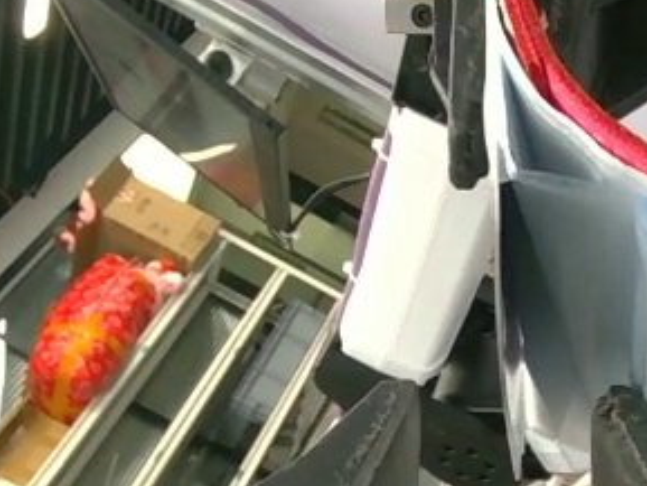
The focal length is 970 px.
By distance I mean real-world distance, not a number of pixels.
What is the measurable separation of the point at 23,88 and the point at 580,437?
454.4 centimetres

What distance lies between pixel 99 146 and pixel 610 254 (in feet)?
16.423

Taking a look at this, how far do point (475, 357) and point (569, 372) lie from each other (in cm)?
37.8

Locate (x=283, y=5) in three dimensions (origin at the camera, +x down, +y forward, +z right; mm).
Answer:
(-185, 785, -27)

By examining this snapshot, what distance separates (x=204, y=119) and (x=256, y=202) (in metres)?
0.152

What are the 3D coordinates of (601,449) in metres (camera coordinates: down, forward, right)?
(0.025, 0.114, 0.034)

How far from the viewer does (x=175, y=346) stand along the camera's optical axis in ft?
14.711

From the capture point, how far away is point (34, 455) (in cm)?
400.4

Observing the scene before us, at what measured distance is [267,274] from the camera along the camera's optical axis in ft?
15.309

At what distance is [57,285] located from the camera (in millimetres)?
4691

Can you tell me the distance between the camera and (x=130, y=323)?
419.4cm

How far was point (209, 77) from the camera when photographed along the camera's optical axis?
26.22 inches

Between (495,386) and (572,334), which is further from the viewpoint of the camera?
(495,386)

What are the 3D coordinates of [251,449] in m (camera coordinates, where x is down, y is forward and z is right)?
(0.876, 4.218, -0.284)

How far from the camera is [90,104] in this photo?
16.217 ft

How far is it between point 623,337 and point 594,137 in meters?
0.028

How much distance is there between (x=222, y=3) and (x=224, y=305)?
390.2 cm

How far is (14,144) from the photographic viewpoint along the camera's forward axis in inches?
181.12

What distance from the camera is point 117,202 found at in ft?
14.786
